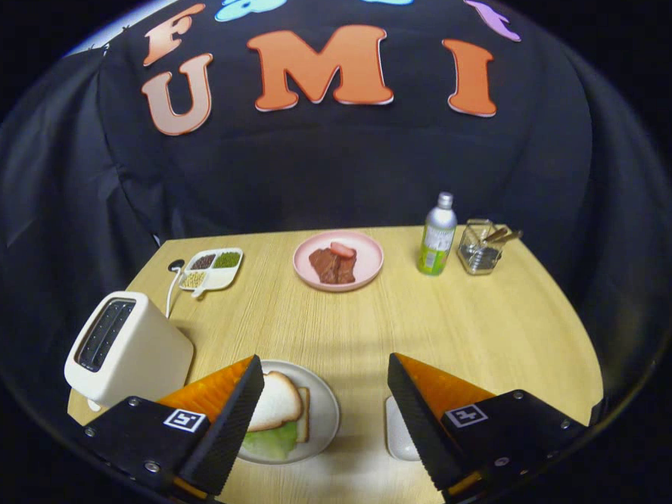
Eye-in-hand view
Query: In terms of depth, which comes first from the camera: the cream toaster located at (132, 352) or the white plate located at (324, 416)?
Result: cream toaster
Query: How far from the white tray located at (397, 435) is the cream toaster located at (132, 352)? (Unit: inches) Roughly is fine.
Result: 14
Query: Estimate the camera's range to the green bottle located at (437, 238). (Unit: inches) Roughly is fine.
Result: 18
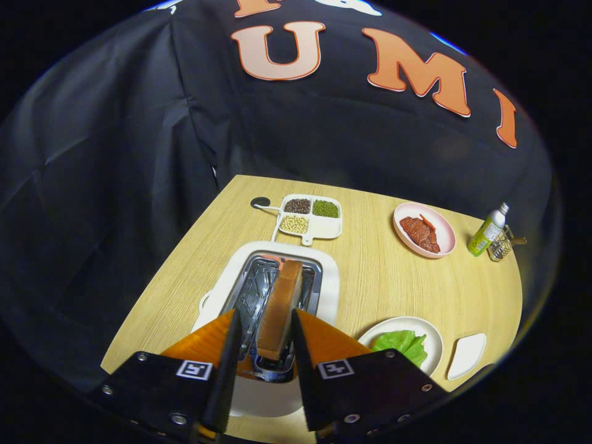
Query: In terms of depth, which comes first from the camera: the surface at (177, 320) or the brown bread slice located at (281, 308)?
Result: brown bread slice located at (281, 308)
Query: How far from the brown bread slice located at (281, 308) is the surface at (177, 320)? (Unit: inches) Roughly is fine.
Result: 10
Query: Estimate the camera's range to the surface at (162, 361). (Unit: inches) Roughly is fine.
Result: 2
